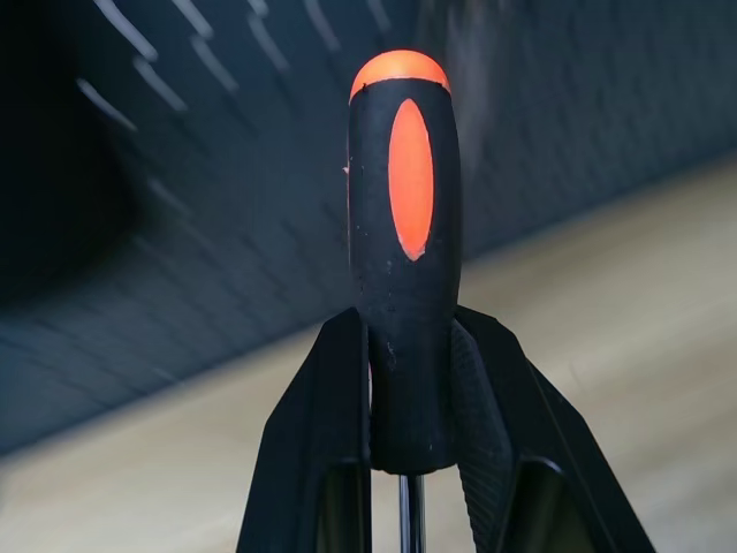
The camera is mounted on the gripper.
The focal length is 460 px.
Operator: What's the range from the camera to the surface at <426, 137>? No need to be exact. Write numbers in words.
Robot: Eight centimetres.
Operator: depth from camera for the surface at <377, 122>
No need to be exact. Write numbers in words.
Robot: Nine centimetres.
Operator: whether the surface at <527, 22> is farther from the viewer than the surface at <579, 122>
Robot: No.
